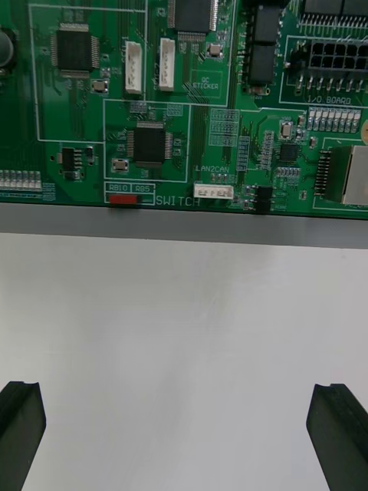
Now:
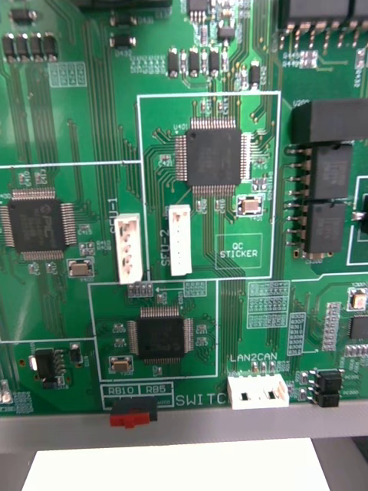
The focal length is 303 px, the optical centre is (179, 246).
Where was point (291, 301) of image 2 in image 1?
[240, 126]
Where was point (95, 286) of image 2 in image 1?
[108, 101]
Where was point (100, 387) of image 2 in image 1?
[103, 183]
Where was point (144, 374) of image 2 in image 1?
[135, 175]
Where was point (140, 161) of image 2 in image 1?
[145, 11]
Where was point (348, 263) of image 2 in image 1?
[279, 101]
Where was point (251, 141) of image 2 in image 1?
[218, 3]
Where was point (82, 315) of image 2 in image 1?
[97, 123]
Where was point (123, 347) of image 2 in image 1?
[122, 151]
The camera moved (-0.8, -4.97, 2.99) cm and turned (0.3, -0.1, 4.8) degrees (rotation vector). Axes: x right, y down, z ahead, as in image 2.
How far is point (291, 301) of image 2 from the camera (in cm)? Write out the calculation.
Same point in image 1: (240, 126)
Lens distortion: small
Corrected for the turn = (240, 126) rotated by (-0.3, 0.1, -4.8) degrees = (230, 123)
Parallax in y = 123 - 301 = -178 px
Pixels from centre = 123 - 246 = -123 px
Depth = (focal length * move down - pixels from centre * move ahead) / parallax = (303 * (-4.97) - (-123) * 2.99) / (-178) = (-1505.91 - (-367.77)) / (-178) = -1138.14 / (-178) = 6.4 cm
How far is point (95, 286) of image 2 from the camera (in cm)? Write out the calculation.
Same point in image 1: (108, 101)
Lens distortion: small
Corrected for the turn = (108, 101) rotated by (-0.3, 0.1, -4.8) degrees = (97, 109)
Parallax in y = 109 - 286 = -177 px
Pixels from centre = 109 - 246 = -137 px
Depth = (focal length * move down - pixels from centre * move ahead) / parallax = (303 * (-4.97) - (-137) * 2.99) / (-177) = (-1505.91 - (-409.63)) / (-177) = -1096.28 / (-177) = 6.2 cm
